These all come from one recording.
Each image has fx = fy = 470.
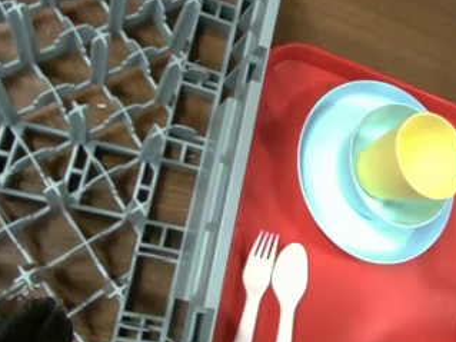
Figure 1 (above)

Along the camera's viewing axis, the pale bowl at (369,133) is 42.1 cm out.
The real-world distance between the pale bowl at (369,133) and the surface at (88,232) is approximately 25.6 cm.
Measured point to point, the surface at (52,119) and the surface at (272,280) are 22.3 cm apart.
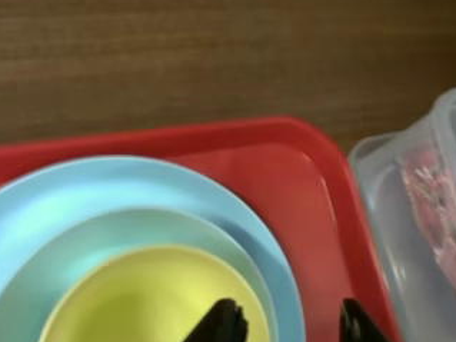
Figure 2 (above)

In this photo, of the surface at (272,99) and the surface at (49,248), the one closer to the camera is the surface at (49,248).
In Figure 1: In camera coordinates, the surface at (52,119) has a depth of 38.4 cm.
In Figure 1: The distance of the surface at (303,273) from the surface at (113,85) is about 23.2 cm.
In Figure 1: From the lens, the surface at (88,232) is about 37.6 cm away.
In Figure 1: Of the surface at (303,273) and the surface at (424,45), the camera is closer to the surface at (303,273).
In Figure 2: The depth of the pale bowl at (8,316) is 20.2 cm.
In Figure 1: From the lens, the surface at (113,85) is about 40.4 cm away.
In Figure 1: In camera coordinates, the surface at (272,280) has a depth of 40.6 cm.
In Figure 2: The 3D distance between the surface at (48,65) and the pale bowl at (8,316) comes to 13.7 cm.
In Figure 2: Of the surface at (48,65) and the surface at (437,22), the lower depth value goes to the surface at (48,65).
